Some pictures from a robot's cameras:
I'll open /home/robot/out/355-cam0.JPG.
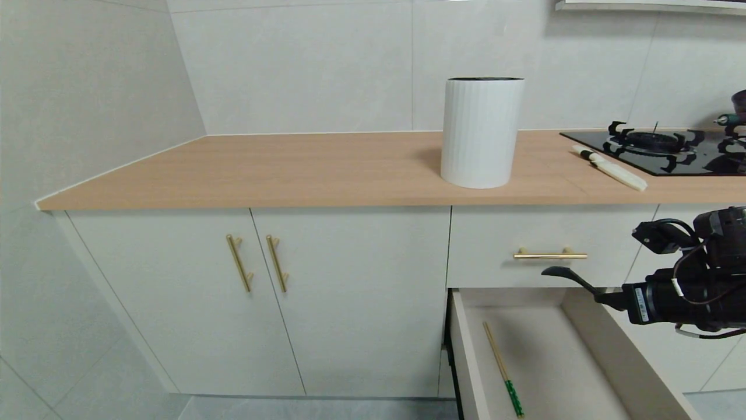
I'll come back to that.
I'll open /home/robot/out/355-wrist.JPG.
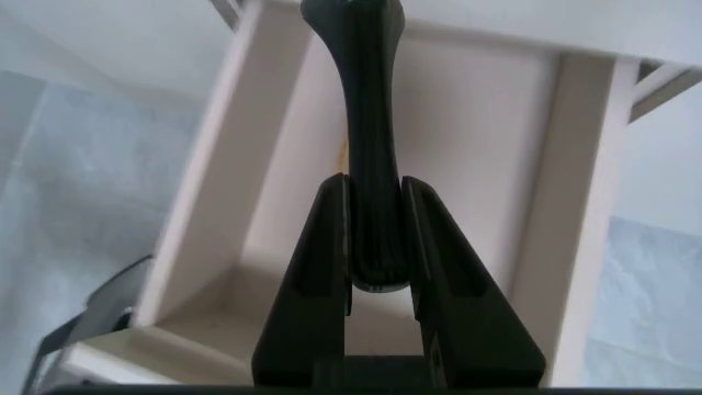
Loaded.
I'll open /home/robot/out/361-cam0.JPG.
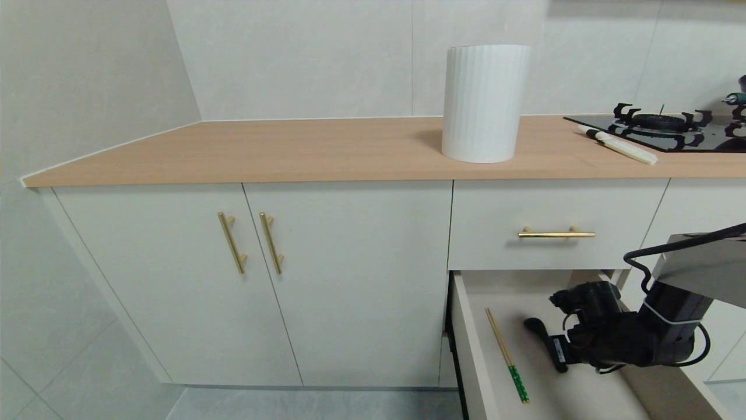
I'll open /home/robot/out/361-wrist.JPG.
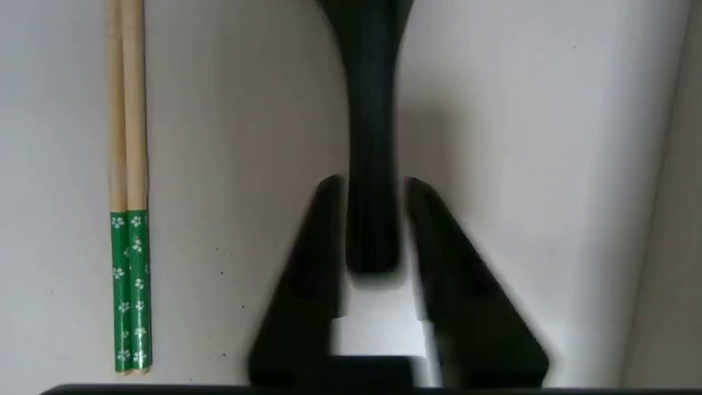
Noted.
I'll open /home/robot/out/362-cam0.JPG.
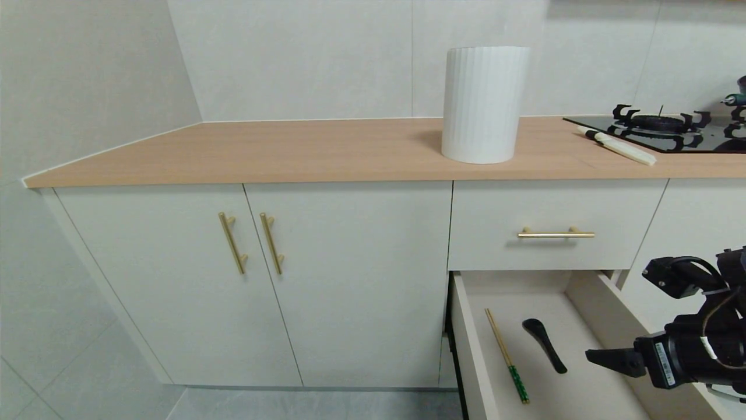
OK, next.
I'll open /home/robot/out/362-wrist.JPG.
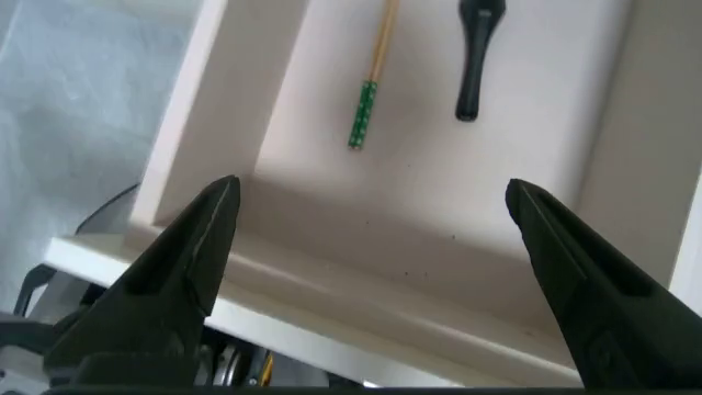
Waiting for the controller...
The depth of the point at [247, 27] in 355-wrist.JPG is 35.2 cm.
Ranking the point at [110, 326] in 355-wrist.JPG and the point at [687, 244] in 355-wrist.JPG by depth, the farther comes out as the point at [687, 244] in 355-wrist.JPG.
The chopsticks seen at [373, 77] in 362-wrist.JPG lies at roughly 40.0 cm from the camera.
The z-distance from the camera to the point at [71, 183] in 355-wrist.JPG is 99.1 cm.
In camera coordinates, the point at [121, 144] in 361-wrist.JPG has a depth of 17.0 cm.
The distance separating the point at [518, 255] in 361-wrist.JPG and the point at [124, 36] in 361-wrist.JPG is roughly 21.0 cm.
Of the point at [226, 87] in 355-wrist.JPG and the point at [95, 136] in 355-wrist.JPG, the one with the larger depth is the point at [95, 136] in 355-wrist.JPG.
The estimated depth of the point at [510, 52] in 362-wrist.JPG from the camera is 38.4 cm.
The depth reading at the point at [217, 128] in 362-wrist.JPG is 31.3 cm.
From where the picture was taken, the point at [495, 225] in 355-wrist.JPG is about 44.7 cm away.
